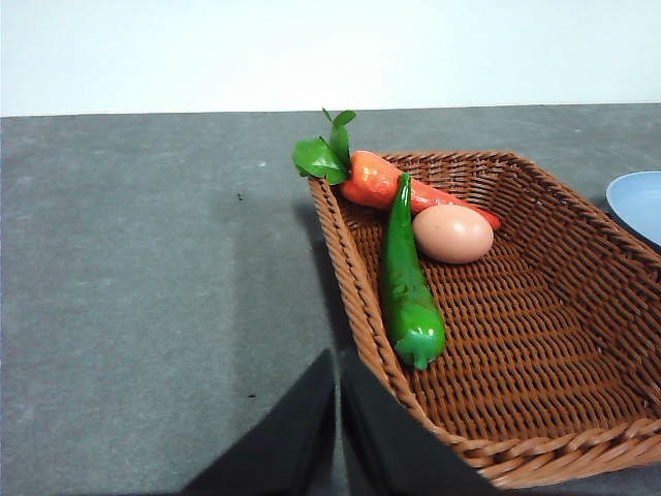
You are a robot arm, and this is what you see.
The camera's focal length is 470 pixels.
Check if the point at (287, 245) is closer to camera than the point at (137, 393).
(A) Yes (B) No
(B) No
Tell me the distance from the viewpoint to the point at (163, 352).
(A) 60.3 centimetres (B) 28.6 centimetres
(B) 28.6 centimetres
From where the camera stands, is the point at (202, 22) or the point at (384, 319) closer?
(A) the point at (384, 319) (B) the point at (202, 22)
(A) the point at (384, 319)
